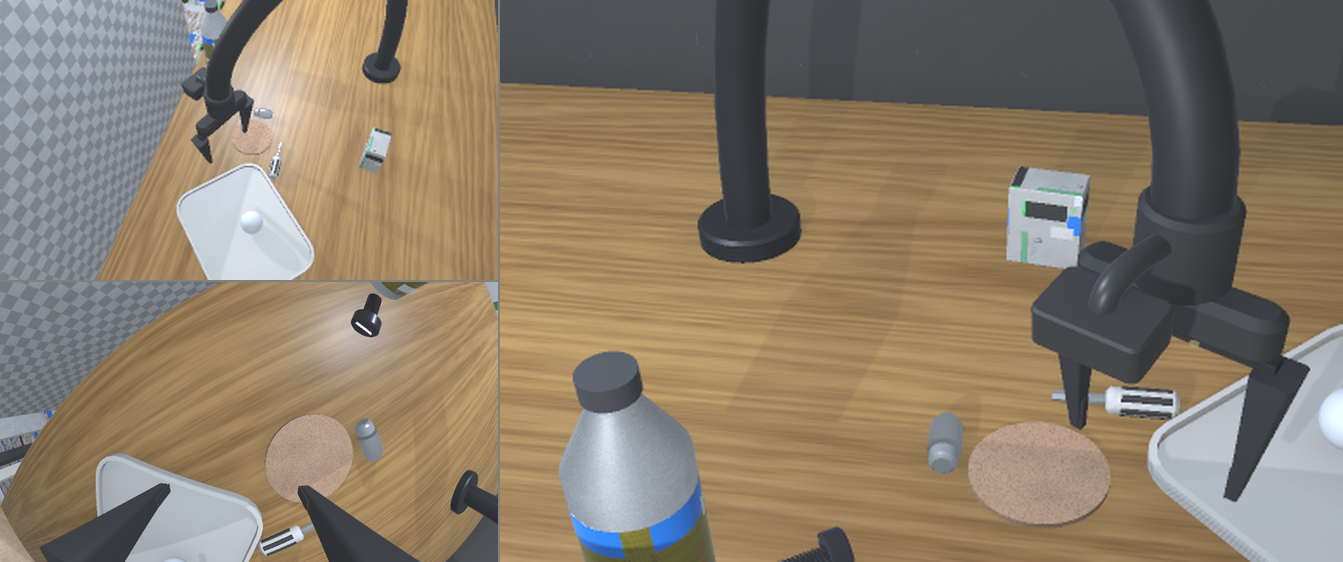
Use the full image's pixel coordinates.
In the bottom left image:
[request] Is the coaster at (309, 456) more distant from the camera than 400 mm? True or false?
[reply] false
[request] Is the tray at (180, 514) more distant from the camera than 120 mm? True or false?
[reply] true
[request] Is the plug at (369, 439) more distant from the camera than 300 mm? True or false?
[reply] false
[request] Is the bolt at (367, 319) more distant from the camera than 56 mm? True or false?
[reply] true
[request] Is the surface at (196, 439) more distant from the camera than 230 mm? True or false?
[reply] false
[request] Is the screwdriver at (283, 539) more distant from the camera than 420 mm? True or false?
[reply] false
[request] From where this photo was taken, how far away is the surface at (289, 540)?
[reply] 177 mm
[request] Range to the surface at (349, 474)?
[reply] 188 mm
